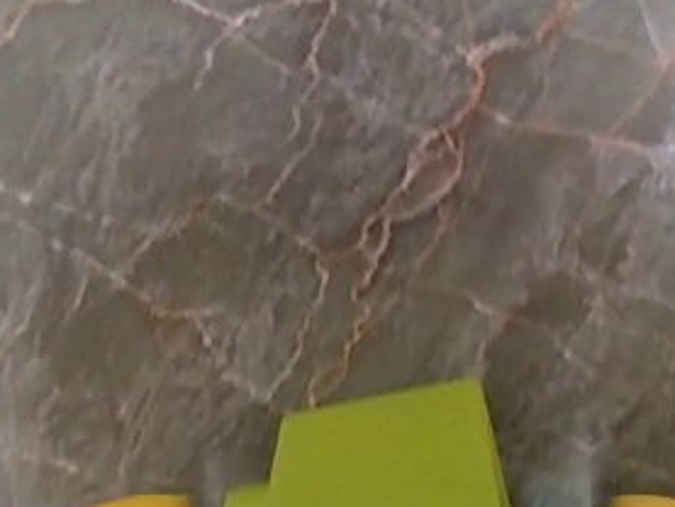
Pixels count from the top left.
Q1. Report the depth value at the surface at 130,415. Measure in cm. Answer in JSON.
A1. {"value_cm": 9.4}

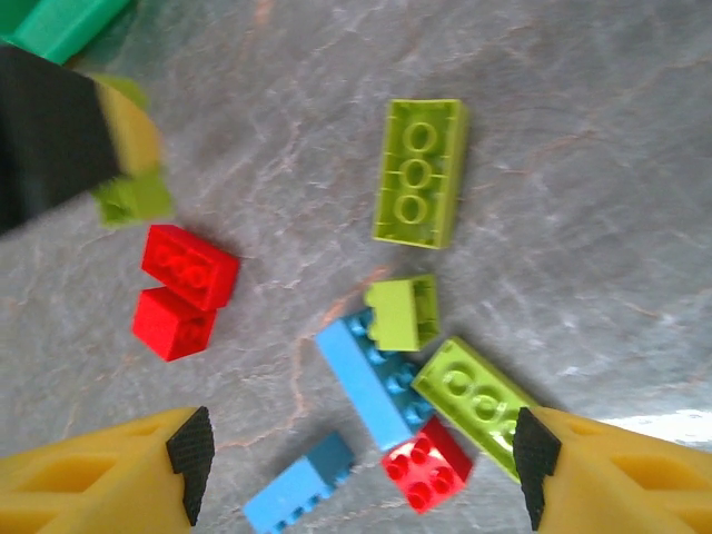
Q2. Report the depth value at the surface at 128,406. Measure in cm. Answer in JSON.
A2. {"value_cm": 34.4}

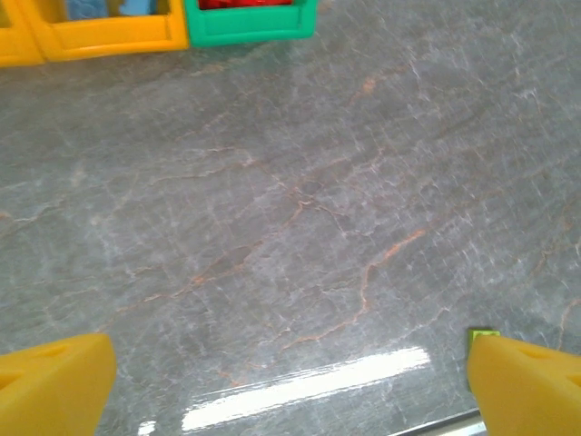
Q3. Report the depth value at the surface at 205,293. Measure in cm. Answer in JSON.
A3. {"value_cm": 33.3}

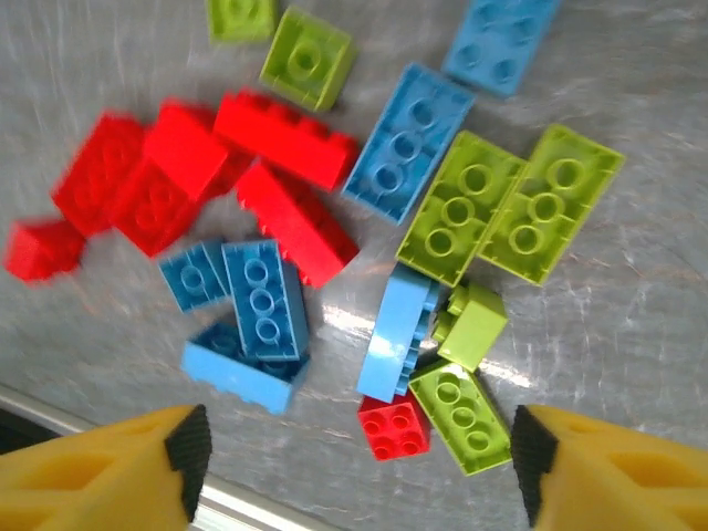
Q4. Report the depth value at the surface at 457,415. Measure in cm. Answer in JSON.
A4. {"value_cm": 23.4}

